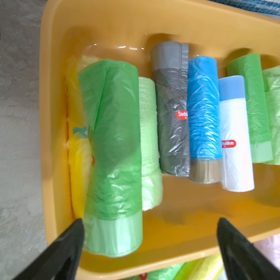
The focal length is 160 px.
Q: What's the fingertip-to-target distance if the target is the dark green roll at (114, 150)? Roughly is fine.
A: 6 centimetres
